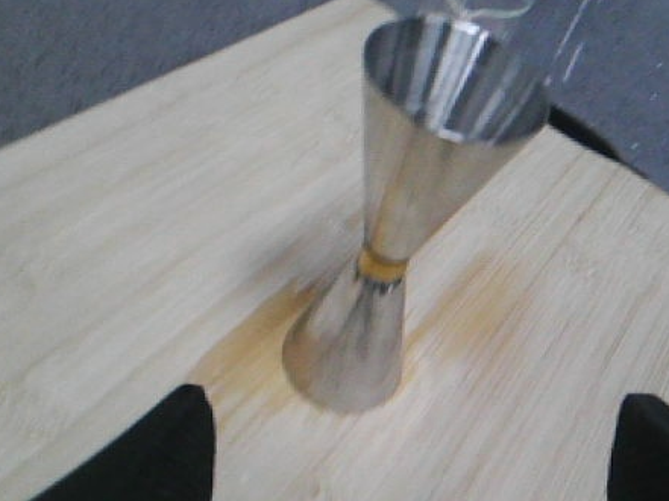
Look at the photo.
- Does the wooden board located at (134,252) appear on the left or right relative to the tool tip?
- left
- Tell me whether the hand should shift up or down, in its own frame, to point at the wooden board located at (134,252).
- down
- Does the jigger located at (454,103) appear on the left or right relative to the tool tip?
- right
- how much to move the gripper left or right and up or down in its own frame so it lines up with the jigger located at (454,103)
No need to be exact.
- right by 1 centimeter; up by 3 centimeters
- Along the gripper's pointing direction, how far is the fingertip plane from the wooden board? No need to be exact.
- approximately 14 centimeters
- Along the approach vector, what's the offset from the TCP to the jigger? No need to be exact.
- approximately 11 centimeters
